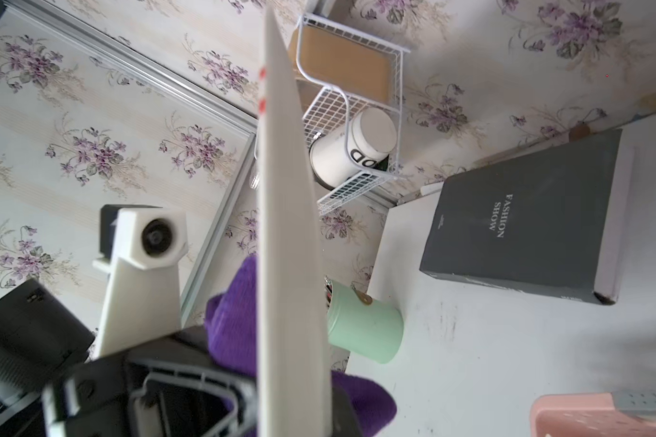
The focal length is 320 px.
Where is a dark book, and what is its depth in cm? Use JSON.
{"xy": [526, 229], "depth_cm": 40.7}
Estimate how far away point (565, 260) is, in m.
0.350
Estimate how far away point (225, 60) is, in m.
0.638
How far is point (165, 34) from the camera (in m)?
0.627
